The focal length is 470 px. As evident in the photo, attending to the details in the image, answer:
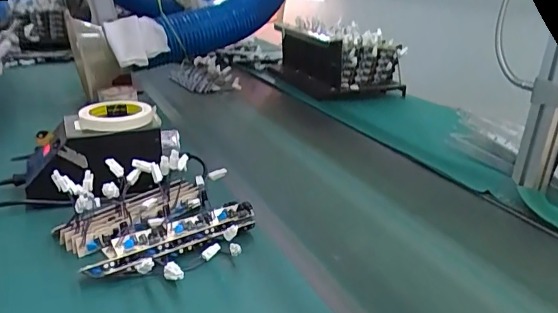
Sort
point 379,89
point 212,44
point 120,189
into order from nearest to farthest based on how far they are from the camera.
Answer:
point 120,189, point 212,44, point 379,89

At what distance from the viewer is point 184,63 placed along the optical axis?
128.3cm

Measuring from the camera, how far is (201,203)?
2.211 ft

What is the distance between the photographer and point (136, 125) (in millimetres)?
689

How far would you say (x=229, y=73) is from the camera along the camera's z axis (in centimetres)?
135.0

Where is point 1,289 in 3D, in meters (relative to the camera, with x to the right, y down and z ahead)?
(-0.348, 0.167, 0.586)

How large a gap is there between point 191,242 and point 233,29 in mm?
821

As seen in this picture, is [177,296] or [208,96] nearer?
[177,296]

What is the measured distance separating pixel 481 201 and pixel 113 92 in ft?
2.901

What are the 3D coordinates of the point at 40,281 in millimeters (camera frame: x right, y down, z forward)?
(-279, 146, 547)

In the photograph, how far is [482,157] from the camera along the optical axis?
3.177ft

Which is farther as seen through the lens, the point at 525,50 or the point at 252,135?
the point at 252,135

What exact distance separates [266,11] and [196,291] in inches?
35.94

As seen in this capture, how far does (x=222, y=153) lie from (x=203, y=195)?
1.060ft

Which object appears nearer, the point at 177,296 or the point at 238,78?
the point at 177,296

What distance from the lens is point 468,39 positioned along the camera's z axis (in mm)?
1297

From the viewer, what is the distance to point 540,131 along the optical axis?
73.3 centimetres

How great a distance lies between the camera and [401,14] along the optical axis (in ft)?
4.280

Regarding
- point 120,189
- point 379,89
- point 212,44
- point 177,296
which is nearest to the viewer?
point 177,296

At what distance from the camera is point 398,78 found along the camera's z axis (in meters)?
1.349

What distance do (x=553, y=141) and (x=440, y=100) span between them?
63.8 centimetres

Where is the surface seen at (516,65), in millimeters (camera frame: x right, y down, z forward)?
(391, -150, 770)

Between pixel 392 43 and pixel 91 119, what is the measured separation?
907mm
